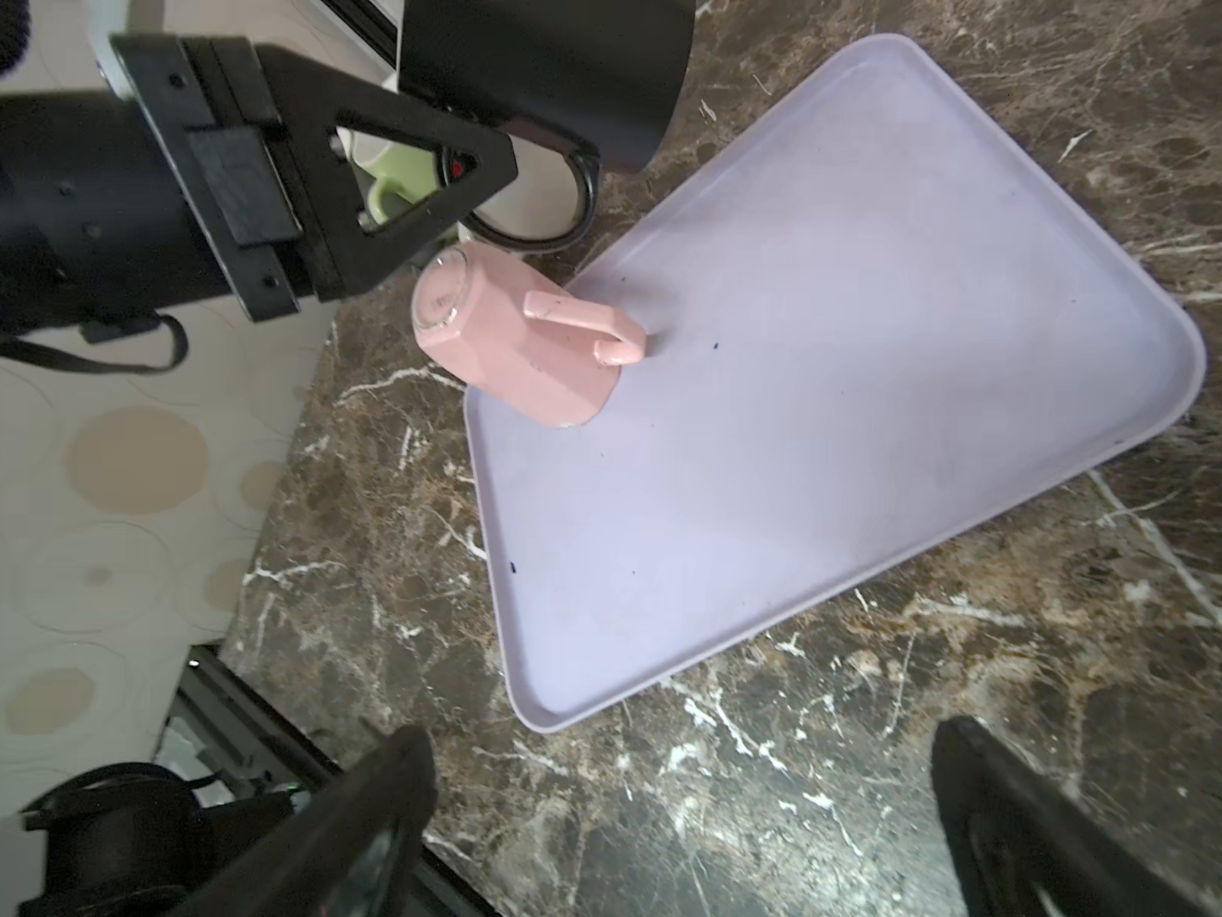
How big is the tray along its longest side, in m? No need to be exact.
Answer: 0.39 m.
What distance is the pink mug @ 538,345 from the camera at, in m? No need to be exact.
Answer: 0.30 m.
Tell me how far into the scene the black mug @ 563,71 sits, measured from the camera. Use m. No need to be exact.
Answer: 0.19 m.
